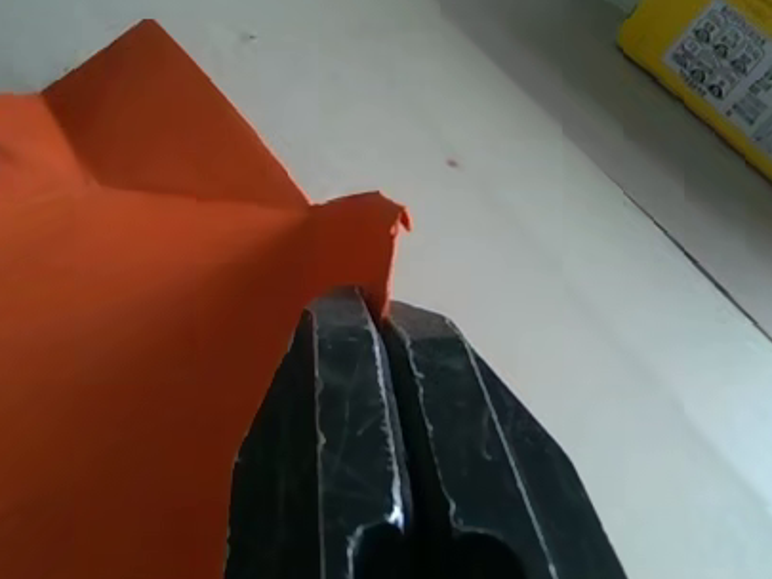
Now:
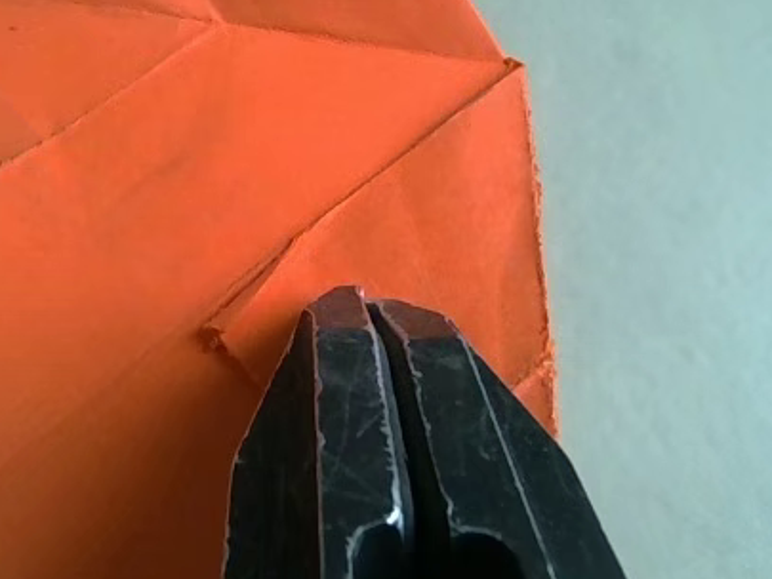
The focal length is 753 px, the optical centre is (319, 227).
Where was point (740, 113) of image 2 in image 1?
hidden
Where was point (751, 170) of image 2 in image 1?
hidden
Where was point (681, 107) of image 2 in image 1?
hidden
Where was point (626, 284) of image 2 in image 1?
hidden
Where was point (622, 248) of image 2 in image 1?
hidden
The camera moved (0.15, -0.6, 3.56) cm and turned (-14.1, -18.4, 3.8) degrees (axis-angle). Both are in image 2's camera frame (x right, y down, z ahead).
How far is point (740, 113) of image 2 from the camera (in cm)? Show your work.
Same point in image 1: hidden, so can't triangulate
Depth by eye ≈ 12.8 cm
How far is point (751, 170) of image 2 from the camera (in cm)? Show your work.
Same point in image 1: hidden, so can't triangulate
Depth by eye ≈ 12.2 cm
